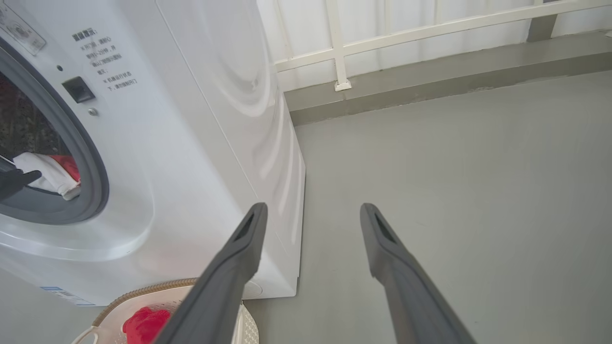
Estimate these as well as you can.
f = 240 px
1. From this vantage point, how far off is pixel [560, 68], in meters? Tell me briefly.
Around 0.782 m.
2. In terms of depth, which comes first from the camera: pixel [330, 317] or pixel [424, 147]? Tell me briefly.
Pixel [330, 317] is nearer the lens.
3. Please determine how far apart pixel [109, 75] and pixel [560, 68] are. Measure in meters. Tell me briefly.
1.248 m or so.
4. How long would a straight line from pixel [290, 225] to pixel [330, 317] be, in meters? Tell me briefly.
That's roughly 0.186 m.
5. Ranking pixel [290, 225] and pixel [119, 111] by distance from the camera, which comes out farther? Tell me briefly.
Pixel [290, 225] sits farther back.
